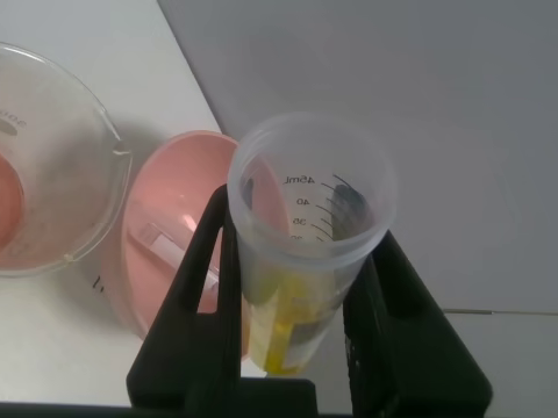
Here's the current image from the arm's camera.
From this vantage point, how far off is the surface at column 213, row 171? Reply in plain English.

Looks like 11.0 inches.

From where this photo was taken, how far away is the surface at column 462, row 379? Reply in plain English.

2.7 inches from the camera.

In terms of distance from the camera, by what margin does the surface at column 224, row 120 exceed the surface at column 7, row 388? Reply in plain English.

The surface at column 224, row 120 is farther by 6.4 inches.

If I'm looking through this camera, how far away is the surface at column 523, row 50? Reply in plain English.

9.1 inches from the camera.

